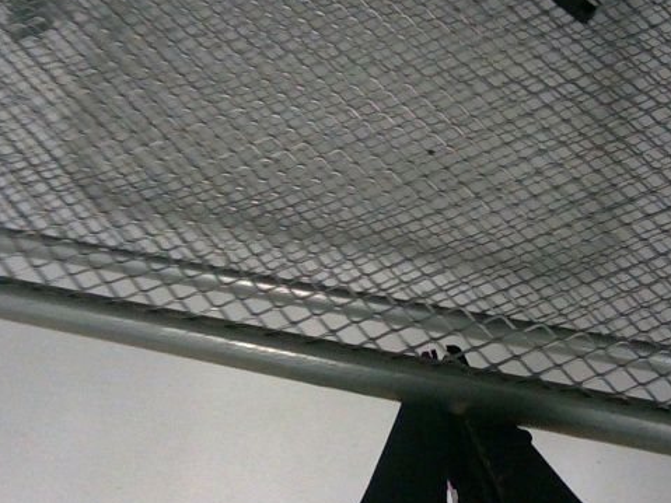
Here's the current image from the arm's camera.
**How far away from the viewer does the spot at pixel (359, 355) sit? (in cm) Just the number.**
8.4

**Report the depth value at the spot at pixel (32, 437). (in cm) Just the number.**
19.4

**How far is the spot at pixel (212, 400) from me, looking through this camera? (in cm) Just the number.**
18.6

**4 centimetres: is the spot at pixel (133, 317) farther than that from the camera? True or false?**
True.

